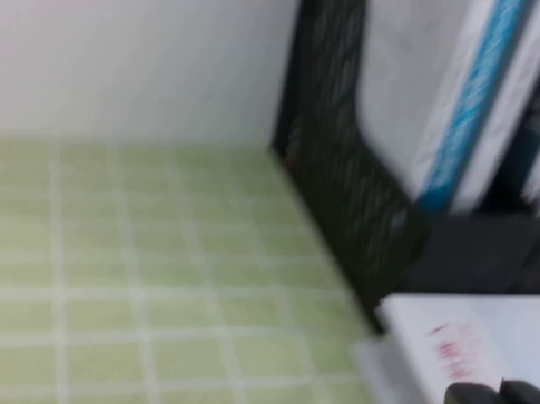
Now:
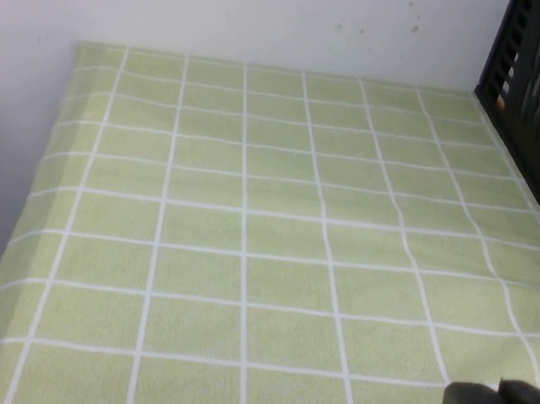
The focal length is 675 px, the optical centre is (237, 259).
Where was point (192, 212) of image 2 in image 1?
[4, 303]
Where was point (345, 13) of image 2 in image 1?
[144, 87]
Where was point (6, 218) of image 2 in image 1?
out of view
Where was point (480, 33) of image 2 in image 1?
[268, 97]
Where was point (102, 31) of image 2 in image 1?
out of view
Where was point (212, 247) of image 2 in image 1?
[26, 338]
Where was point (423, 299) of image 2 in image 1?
[230, 359]
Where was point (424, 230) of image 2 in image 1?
[230, 291]
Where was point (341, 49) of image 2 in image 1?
[145, 119]
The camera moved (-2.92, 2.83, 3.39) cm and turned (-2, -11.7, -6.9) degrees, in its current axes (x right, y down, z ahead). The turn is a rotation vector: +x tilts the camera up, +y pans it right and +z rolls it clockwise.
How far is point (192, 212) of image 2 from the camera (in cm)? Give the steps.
In image 1: (4, 303)
Lens distortion: small
Without the rotation = (4, 303) rotated by (2, 11.7, 6.9) degrees = (148, 259)
Parallax in y = 259 − 212 = 47 px
Pixels from centre = 259 − 259 = 0 px
Depth = (focal length × move down − pixels from centre × move ahead) ÷ parallax = (675 × 2.83 − 0 × 3.39) ÷ 47 = (1910.25 − 0) ÷ 47 = 1910.25 ÷ 47 = 40.6 cm
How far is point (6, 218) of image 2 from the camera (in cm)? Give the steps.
In image 1: out of view, so can't triangulate
Estimated depth ≈ 67.0 cm
